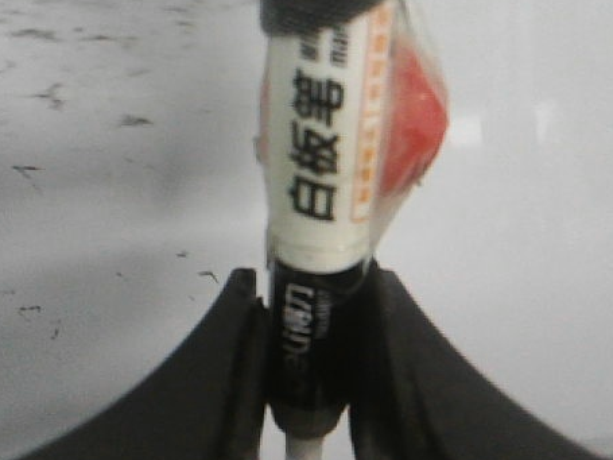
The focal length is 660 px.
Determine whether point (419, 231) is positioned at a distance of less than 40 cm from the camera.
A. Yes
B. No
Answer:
A
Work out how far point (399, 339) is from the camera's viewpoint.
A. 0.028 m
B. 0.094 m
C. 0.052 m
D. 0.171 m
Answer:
B
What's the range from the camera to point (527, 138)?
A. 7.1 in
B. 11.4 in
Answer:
A
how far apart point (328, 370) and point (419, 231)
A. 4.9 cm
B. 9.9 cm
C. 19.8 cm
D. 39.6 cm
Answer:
B
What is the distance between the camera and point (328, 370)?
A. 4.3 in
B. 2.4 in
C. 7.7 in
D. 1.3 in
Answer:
A
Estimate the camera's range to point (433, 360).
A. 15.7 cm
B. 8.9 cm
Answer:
B
